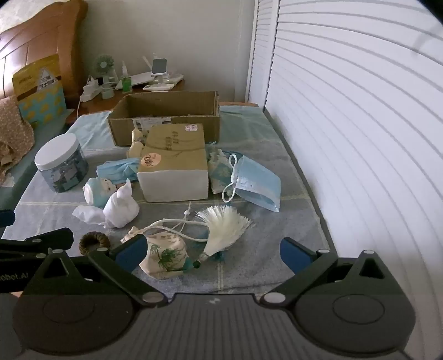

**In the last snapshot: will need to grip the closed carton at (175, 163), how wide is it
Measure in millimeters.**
91

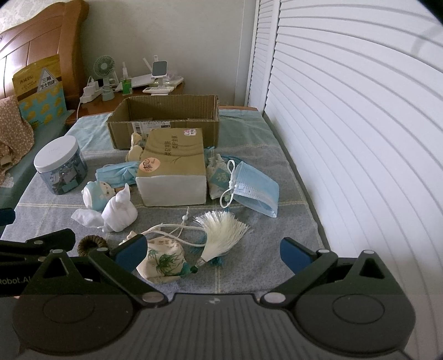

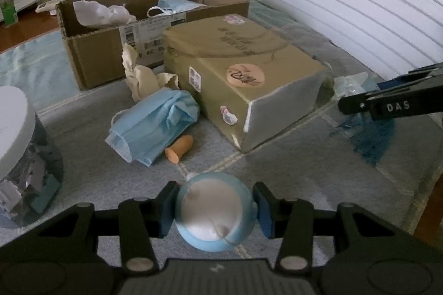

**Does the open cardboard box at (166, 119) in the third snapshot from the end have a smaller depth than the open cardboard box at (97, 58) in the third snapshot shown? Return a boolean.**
False

